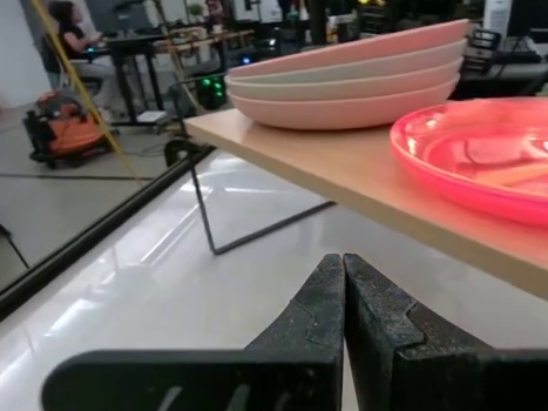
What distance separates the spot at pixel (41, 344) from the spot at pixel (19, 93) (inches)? Estimated: 219.2 inches.
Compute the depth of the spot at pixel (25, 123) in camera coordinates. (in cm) I'd estimate 330.7 centimetres.
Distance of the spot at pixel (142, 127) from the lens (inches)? Somewhere near 165.4 inches.
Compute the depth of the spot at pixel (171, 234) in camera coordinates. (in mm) The spot at pixel (171, 234) sits about 478 millimetres away.
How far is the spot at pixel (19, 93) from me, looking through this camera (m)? 4.875 metres or so.
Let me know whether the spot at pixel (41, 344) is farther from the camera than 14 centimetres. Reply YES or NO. YES.
